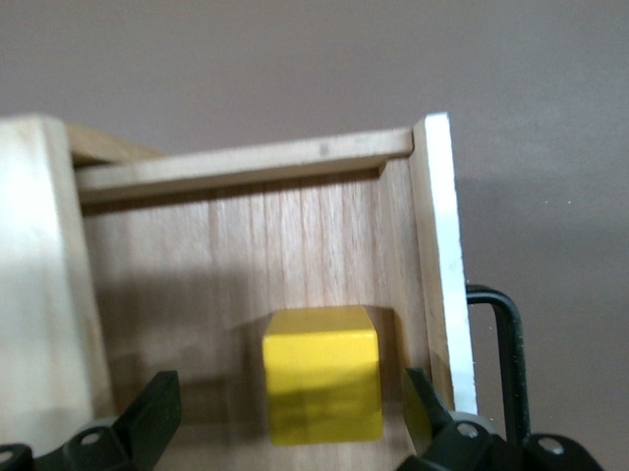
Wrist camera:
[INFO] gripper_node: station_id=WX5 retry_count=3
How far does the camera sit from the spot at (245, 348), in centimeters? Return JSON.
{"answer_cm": 21.0}
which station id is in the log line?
Station ID is WX5
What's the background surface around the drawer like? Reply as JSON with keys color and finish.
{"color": "grayish brown", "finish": "plain and smooth"}
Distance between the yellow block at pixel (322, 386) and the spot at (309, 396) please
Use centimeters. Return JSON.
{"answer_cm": 0.7}
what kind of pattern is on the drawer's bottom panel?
It has streaky wood grain lines running along it.
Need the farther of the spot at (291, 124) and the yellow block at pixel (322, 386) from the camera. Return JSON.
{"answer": "spot at (291, 124)"}
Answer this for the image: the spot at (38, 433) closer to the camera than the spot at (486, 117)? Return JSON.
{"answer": true}
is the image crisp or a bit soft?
It's a bit soft and slightly blurry, especially on the wood at the left.
